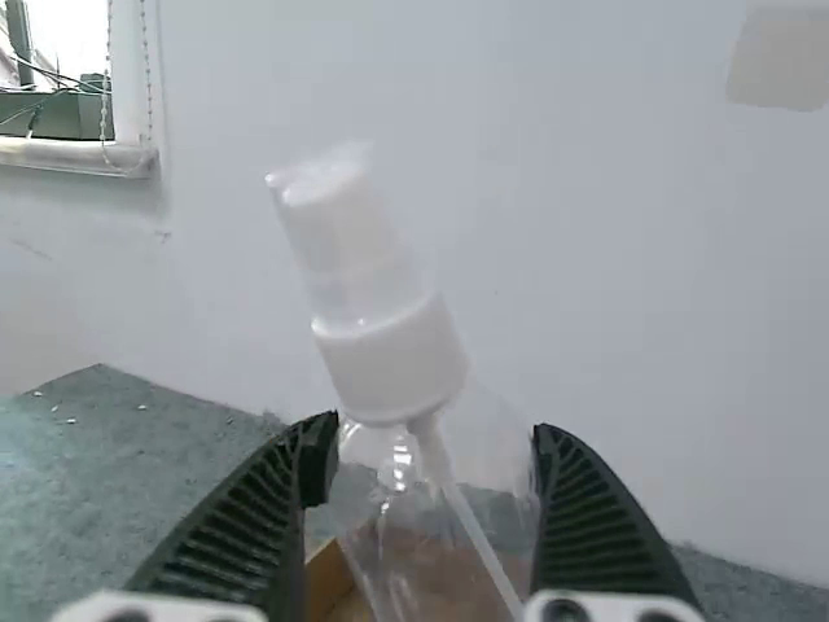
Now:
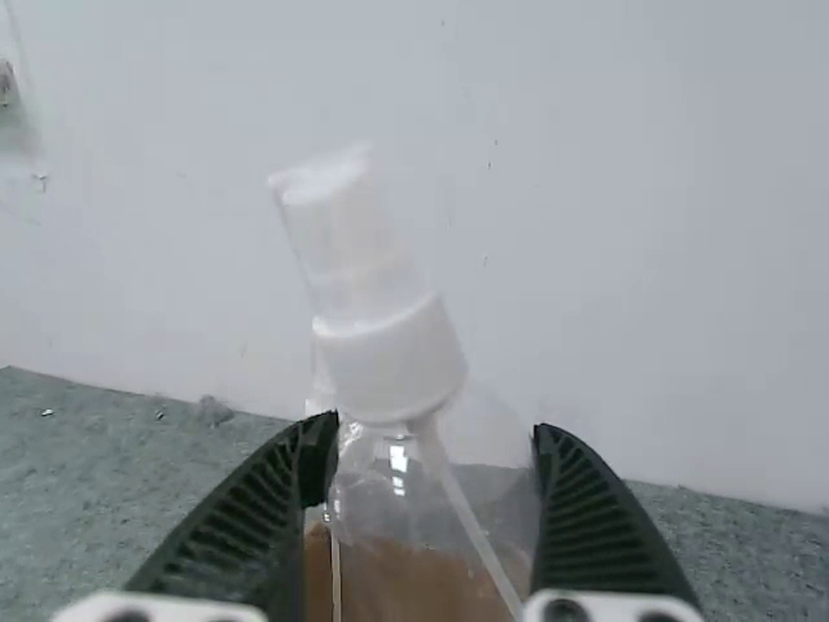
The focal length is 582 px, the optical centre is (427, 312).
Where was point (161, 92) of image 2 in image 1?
[274, 197]
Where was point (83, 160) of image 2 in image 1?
[203, 228]
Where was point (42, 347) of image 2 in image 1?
[134, 355]
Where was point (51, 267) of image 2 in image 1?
[157, 297]
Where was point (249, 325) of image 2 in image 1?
[309, 364]
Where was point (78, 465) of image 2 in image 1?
[173, 452]
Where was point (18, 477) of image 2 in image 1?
[129, 456]
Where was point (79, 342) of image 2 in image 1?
[168, 356]
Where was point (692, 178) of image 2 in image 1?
[621, 322]
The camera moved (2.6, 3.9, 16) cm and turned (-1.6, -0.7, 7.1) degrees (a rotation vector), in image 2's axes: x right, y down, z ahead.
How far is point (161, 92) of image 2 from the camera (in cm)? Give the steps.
In image 1: (274, 197)
Lens distortion: small
Without the rotation = (274, 197) rotated by (1.6, 0.7, -7.1) degrees = (267, 200)
Parallax in y = 200 - 92 = 108 px
Pixels from centre = 200 - 312 = -112 px
Depth = (focal length · move down - pixels from centre · move ahead) / parallax = (582 · 3.9 - (-112) · 16) / 108 = (2269.8 - (-1792)) / 108 = 4061.8 / 108 = 37.6 cm
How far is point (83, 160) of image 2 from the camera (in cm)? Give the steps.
In image 1: (203, 228)
Lens distortion: small
Without the rotation = (203, 228) rotated by (1.6, 0.7, -7.1) degrees = (201, 240)
Parallax in x = 201 - 83 = 118 px
Pixels from centre = 201 - 427 = -226 px
Depth = (focal length · move right - pixels from centre · move ahead) / parallax = (582 · 2.6 - (-226) · 16) / 118 = (1513.2 - (-3616)) / 118 = 5129.2 / 118 = 43.5 cm
